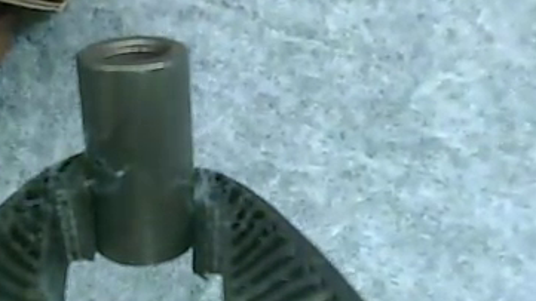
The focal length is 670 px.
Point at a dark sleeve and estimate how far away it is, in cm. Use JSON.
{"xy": [132, 120], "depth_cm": 9.7}
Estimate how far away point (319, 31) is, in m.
0.153
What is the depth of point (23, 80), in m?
0.156
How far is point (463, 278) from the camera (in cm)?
15.2
